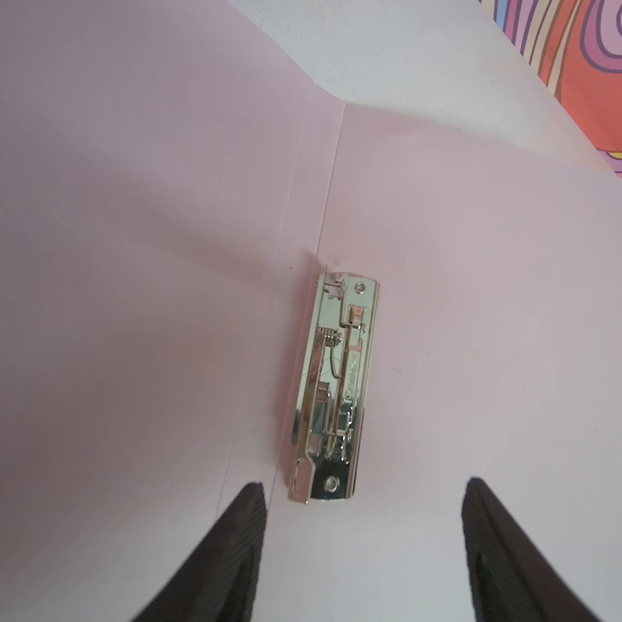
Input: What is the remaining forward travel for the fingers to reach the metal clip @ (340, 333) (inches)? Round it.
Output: 4
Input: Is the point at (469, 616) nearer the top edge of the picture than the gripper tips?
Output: no
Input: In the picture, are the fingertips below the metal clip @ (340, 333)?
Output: yes
